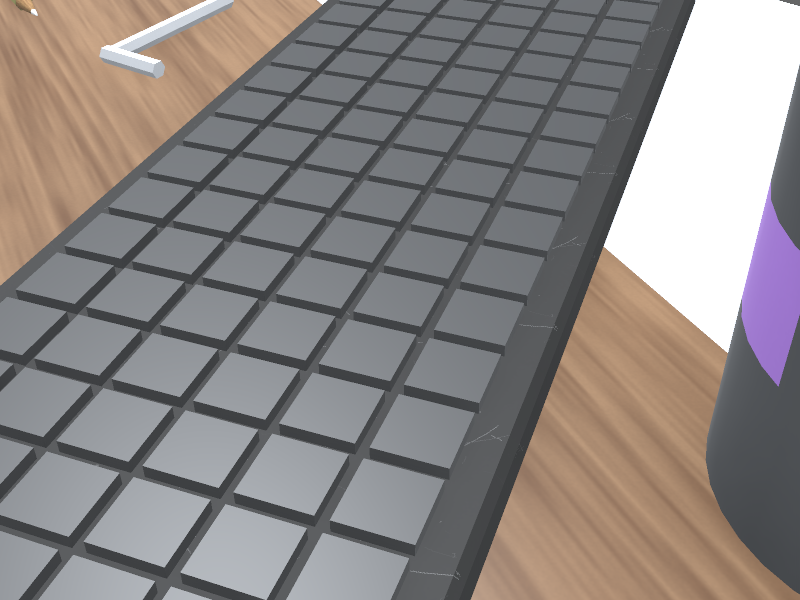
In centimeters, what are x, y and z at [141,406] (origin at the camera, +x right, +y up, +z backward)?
(-5.1, -2.1, -20.4)

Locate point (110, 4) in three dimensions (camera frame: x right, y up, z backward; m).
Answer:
(-0.119, 0.121, -0.421)

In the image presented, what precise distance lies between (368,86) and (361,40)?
0.030m

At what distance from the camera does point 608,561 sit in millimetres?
194

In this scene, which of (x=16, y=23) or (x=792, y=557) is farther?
(x=16, y=23)

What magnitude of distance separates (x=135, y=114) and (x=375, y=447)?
19.2 centimetres

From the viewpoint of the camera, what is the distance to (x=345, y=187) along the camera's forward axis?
271mm

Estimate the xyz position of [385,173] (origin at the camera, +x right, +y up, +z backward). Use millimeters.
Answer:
(-4, 34, -277)

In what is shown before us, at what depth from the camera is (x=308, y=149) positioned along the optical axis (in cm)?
29.0

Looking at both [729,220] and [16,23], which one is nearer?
[729,220]

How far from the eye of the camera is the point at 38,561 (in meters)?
0.173

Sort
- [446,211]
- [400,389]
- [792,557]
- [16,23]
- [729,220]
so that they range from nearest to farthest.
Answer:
[792,557]
[400,389]
[446,211]
[729,220]
[16,23]

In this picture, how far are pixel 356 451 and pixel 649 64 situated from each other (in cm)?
19.9

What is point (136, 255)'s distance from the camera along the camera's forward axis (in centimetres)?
25.1

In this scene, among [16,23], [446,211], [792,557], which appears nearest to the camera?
[792,557]

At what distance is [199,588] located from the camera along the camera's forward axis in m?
0.172

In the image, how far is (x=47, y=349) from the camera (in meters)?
0.218

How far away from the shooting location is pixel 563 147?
0.945ft

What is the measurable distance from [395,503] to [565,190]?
0.383ft

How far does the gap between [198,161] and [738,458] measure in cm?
16.6

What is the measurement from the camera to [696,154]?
32.2 centimetres

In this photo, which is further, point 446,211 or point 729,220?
point 729,220

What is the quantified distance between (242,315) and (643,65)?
0.179 metres
